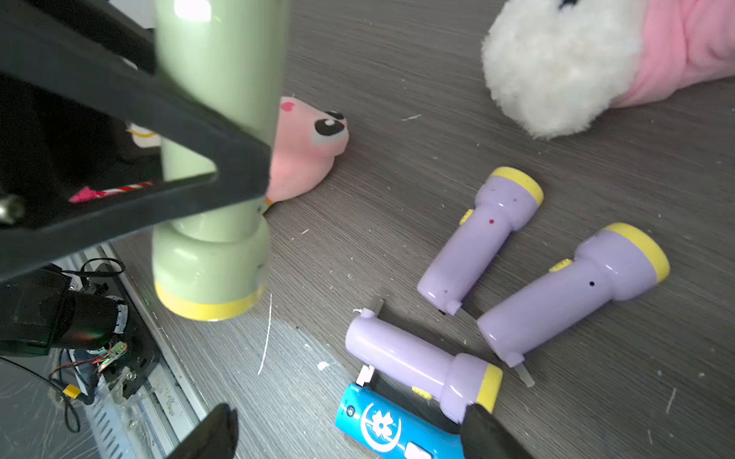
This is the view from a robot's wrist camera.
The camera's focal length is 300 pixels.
Question: Compared with pixel 579,354, is pixel 161,441 farther from the camera?
Answer: Yes.

Question: Compared with pixel 511,342, is pixel 105,10 farther from the camera?
Answer: No.

Question: Compared with pixel 417,221, is pixel 435,413 farther from the camera?
Answer: No.

Question: From the camera, how far is pixel 475,319? No need to be exact.
Answer: Around 258 millimetres.

Question: Tell me how far it is between pixel 417,221 and pixel 579,354. No need to be exact.
Answer: Around 164 millimetres.

Question: Tell me how far it is between pixel 475,319 and pixel 435,413. No need to be exact.
Answer: Around 78 millimetres.

